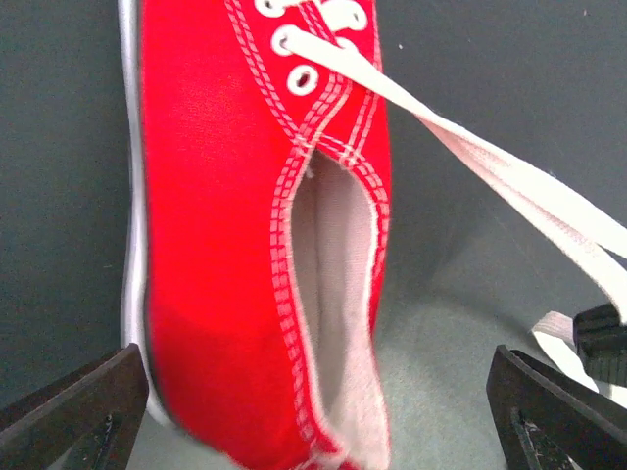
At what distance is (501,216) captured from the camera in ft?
0.650

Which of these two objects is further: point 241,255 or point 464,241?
point 464,241

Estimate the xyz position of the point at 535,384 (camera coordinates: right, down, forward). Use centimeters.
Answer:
(4.4, 2.9, 7.5)

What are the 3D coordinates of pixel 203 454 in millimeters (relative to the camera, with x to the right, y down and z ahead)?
(-39, 76, 134)

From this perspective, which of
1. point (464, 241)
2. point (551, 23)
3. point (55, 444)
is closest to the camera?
point (55, 444)

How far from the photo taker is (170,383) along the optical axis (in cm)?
10.2

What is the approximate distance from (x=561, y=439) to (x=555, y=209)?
1.98 inches

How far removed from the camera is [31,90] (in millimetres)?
133

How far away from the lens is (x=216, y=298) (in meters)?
0.099

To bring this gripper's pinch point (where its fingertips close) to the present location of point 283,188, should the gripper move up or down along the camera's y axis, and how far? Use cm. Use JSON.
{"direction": "up", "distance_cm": 4.6}

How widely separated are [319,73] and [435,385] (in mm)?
138

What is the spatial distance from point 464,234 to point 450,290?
0.096ft

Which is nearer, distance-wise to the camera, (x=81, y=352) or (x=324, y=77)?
(x=324, y=77)

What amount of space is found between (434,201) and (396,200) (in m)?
0.021

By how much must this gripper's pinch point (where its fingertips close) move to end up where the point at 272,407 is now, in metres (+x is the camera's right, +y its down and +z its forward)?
(-0.011, 0.010, 0.001)

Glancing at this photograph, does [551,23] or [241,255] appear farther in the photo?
[551,23]

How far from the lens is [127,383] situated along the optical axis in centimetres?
8.7

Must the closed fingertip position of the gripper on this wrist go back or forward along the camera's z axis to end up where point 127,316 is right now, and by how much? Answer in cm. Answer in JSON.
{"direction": "forward", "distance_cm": 3.5}

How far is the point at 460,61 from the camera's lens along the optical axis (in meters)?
0.206

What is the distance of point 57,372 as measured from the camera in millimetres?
123

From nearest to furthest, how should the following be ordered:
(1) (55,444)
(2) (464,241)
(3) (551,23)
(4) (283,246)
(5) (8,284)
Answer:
(1) (55,444)
(4) (283,246)
(5) (8,284)
(2) (464,241)
(3) (551,23)

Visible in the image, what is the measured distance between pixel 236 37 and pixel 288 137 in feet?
0.105

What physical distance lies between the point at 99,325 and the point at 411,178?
14.3 centimetres

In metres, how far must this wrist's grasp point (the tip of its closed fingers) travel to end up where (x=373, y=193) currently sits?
0.048

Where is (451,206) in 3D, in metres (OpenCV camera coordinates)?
(0.067, -0.016, 0.188)

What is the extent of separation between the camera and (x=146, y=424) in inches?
5.12

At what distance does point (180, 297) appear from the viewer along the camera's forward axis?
10.1cm
